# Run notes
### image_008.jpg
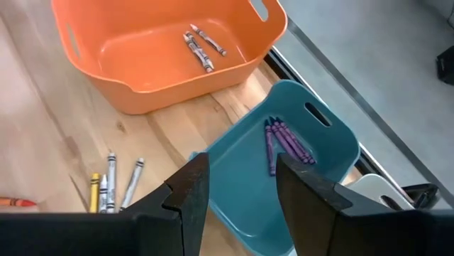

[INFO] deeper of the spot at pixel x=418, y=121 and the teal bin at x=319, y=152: The spot at pixel x=418, y=121.
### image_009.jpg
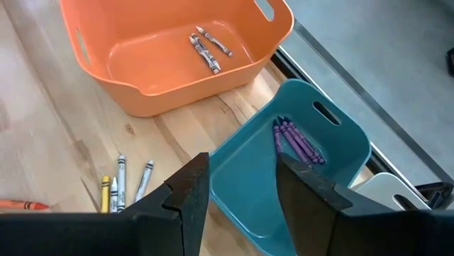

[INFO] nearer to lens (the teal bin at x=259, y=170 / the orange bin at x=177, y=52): The teal bin.
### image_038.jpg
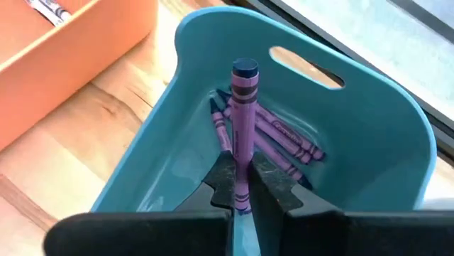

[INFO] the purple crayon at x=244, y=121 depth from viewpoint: 3.4 in.
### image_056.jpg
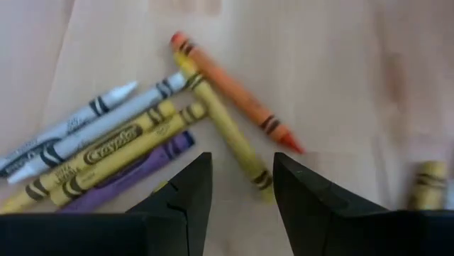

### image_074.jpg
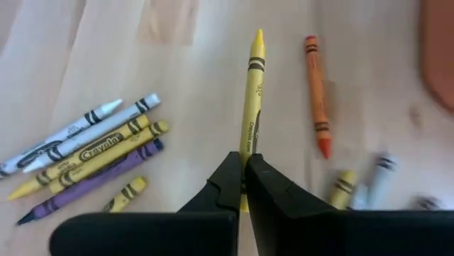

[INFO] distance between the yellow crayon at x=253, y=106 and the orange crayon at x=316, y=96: 3.1 in.
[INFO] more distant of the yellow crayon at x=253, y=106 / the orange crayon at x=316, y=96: The orange crayon.
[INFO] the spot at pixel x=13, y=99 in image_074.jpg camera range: 6.1 in.
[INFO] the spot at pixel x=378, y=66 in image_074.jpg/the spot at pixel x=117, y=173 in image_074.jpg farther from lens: The spot at pixel x=378, y=66 in image_074.jpg.
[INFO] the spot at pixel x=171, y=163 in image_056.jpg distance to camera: 4.4 in.
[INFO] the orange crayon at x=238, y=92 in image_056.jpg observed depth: 4.7 in.
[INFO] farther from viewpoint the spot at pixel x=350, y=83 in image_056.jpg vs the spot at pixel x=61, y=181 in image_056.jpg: The spot at pixel x=350, y=83 in image_056.jpg.
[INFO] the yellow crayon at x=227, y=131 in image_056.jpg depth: 4.5 in.
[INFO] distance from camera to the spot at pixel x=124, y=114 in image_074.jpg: 6.0 in.
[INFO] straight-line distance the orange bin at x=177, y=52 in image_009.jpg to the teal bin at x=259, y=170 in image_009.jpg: 9.6 in.
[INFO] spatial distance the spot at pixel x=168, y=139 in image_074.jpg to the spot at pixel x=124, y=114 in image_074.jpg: 1.3 in.
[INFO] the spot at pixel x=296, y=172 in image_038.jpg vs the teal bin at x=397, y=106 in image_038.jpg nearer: The teal bin at x=397, y=106 in image_038.jpg.
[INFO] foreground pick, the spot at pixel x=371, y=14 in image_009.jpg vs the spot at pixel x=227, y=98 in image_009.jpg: The spot at pixel x=227, y=98 in image_009.jpg.
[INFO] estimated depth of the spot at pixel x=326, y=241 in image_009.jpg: 2.6 in.
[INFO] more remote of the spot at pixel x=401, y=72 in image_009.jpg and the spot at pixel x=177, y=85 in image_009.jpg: The spot at pixel x=401, y=72 in image_009.jpg.
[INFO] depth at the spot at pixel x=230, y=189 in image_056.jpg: 4.4 in.
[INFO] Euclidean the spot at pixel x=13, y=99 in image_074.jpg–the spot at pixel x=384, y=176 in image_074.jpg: 10.0 in.
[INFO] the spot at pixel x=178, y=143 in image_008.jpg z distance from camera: 13.3 in.
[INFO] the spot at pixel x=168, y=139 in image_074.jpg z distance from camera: 6.1 in.
